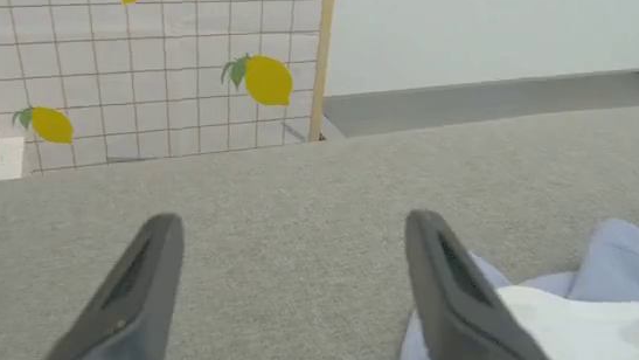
(1) What's the as-the-crow-flies distance from the point at <453, 164> to the point at <616, 174>? I need it in cm.
Solution: 12
(2) Say whether the point at <616, 174> is located less than 79 centimetres from the camera that shot this. (Y/N)
Solution: Y
(3) Report the depth value at the point at <124, 292>. I need it in cm.
Solution: 9
(4) checking depth order, the point at <351, 322> or the point at <453, 164> nearer the camera?
Solution: point at <351, 322>
(5) Is the point at <307, 307> more in the foreground than the point at <312, 174>? (Y/N)
Solution: Y
(6) Say the depth of the point at <526, 27>. I need it in cm.
Solution: 129
